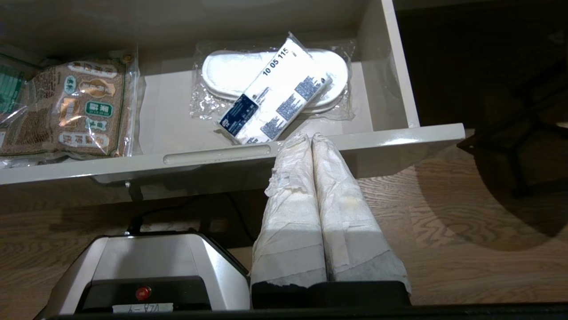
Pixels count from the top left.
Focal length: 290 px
Is it the point at column 361, row 150 or the point at column 429, row 300 that's farther from the camera? Answer in a sentence.
Answer:
The point at column 429, row 300 is the more distant one.
Would you say the point at column 131, row 120 or the point at column 384, row 201 is farther from the camera? Answer in a sentence.
Answer:
The point at column 384, row 201 lies farther out.
Please tell me the depth of the point at column 532, row 296 as seen from the camera. Give it in mm. Answer in a sentence.
Answer:
The depth is 806 mm.
Estimate the distance from the camera to the point at column 486, row 50. Give it in mm. Tell me briefly.
Answer:
Estimated at 915 mm.
Camera distance of the point at column 503, row 208 in mm? Answer in a sentence.
Answer:
I'd estimate 836 mm.
The point at column 532, row 296 and the point at column 429, row 300: distance in mm? Tell me briefly.
Answer:
approx 306 mm
